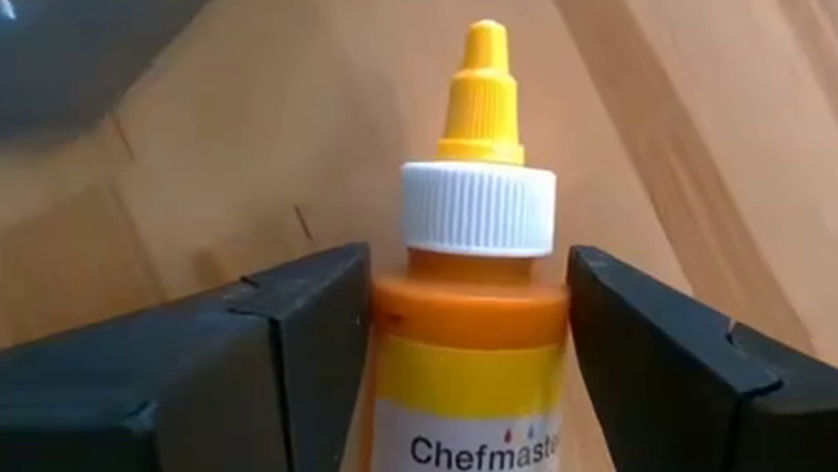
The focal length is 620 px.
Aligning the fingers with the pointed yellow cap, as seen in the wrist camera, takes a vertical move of 32 millimetres up.
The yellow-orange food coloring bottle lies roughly 18 millimetres from the fingertips.
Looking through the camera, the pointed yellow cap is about 99 millimetres away.
